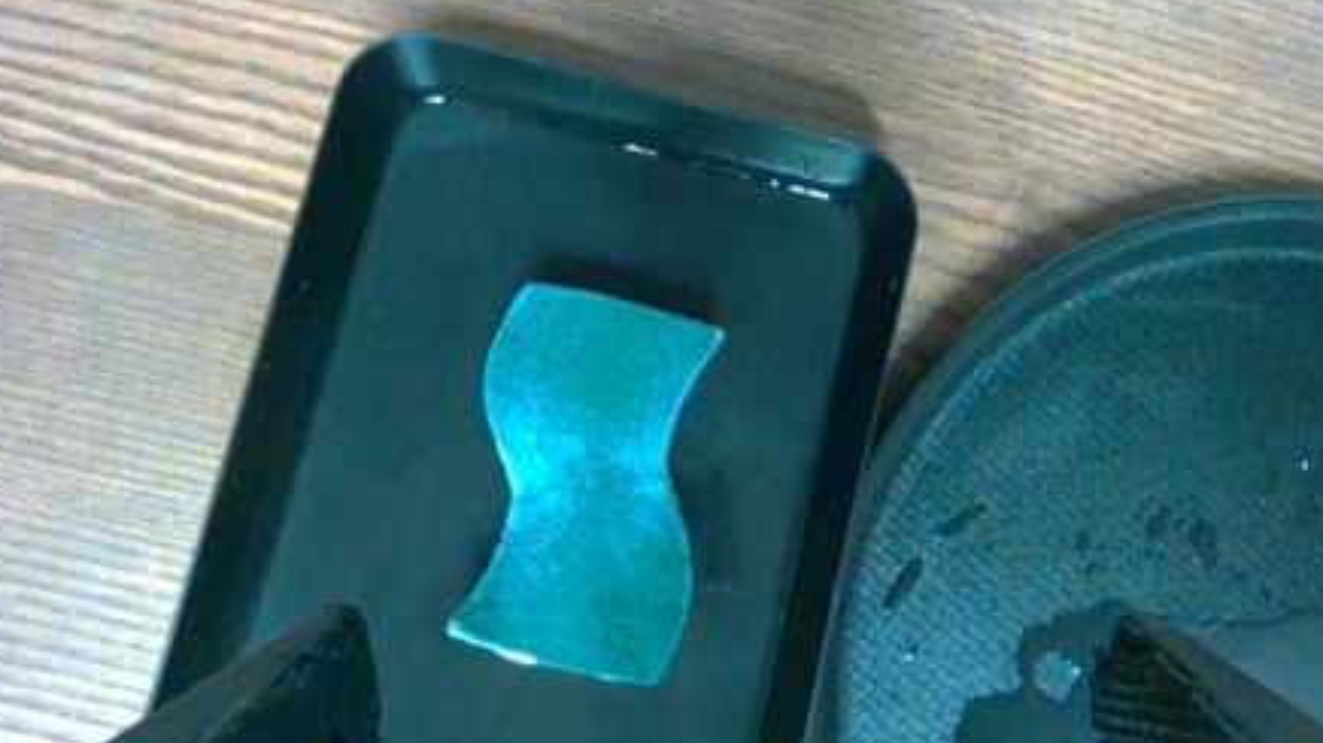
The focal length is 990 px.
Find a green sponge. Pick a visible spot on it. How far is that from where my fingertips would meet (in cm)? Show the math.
Where the fingertips would meet: at (728, 662), depth: about 9.5 cm
Green sponge: at (581, 601), depth: about 30.0 cm
Ahead = object depth - fingertip depth = 30.0 - 9.5 = 20.5 cm
Right of the fingertips: about -4.7 cm
Down from the fingertips: about 5.4 cm
Distance = sqrt(ahead^2 + right^2 + down^2) = sqrt(20.5^2 + (-4.7)^2 + 5.4^2) = 21.7 cm
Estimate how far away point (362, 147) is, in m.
0.331
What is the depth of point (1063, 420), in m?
0.354
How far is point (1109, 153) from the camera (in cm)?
37.1
